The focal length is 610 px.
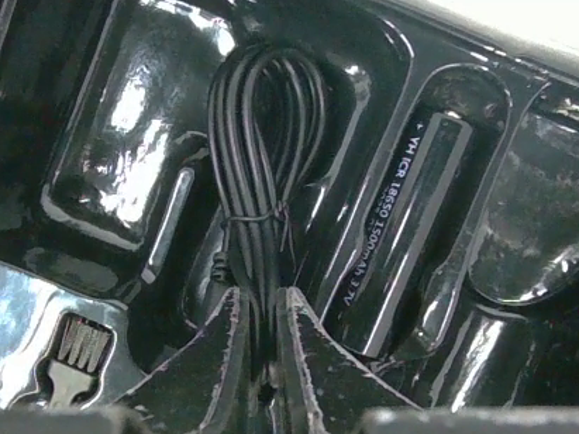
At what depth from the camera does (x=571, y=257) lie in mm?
175

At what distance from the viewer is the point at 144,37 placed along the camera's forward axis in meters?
0.185

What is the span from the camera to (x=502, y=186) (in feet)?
0.557

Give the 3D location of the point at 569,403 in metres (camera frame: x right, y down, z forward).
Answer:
(0.075, 0.050, 0.164)

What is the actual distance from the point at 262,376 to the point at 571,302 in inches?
3.57

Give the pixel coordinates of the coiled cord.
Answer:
(269,144)

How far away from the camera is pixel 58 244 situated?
0.581ft

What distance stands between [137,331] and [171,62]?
0.081 m

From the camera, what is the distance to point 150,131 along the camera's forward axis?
0.615ft

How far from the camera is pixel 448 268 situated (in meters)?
0.160

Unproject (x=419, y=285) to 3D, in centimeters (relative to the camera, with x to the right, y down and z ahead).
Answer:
(3.4, 1.8, 16.0)

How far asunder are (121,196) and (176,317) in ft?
0.140

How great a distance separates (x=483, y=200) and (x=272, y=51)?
0.232ft

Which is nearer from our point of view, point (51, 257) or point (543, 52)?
point (543, 52)

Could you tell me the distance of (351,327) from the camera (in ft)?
0.526

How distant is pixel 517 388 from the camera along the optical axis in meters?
0.175

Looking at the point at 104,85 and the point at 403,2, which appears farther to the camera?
the point at 104,85

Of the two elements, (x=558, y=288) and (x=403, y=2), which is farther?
(x=558, y=288)
